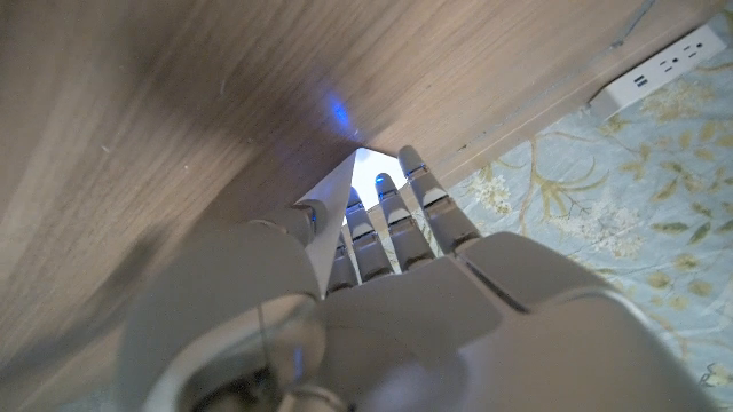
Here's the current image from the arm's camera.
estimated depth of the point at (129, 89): 0.086 m
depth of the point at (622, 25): 0.241 m
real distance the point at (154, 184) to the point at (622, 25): 0.396 m
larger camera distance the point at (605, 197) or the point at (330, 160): The point at (605, 197)
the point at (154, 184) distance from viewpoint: 0.130 m
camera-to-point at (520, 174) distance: 0.552 m
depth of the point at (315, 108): 0.137 m
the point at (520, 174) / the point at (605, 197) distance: 0.149 m
